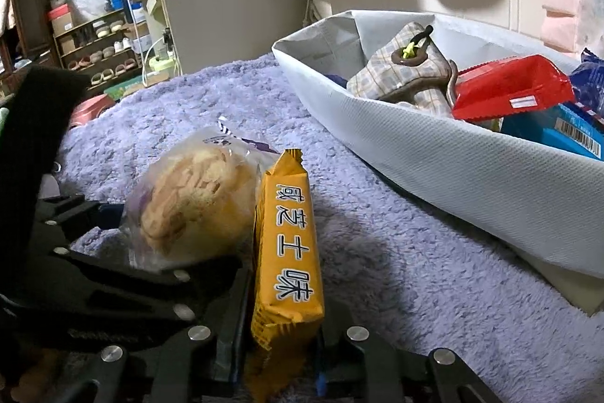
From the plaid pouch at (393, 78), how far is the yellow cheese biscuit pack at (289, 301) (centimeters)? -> Around 14.3cm
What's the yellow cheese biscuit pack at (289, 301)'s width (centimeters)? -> Around 1.9cm
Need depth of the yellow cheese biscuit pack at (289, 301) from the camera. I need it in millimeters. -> Around 75mm
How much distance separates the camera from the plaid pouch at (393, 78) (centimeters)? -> Around 15.1cm
